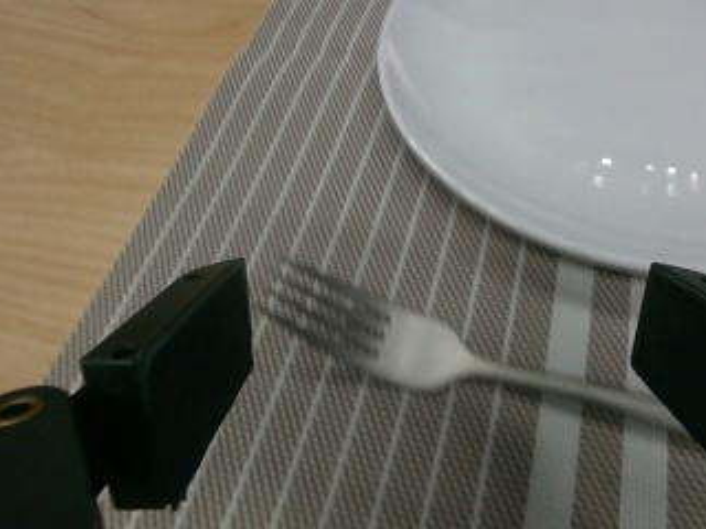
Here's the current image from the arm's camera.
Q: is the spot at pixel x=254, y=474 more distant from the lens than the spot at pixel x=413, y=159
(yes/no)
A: No.
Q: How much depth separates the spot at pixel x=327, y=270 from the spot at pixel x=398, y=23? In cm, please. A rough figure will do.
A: 3 centimeters.
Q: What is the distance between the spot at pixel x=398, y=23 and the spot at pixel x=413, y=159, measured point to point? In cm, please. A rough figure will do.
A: 6 centimeters.
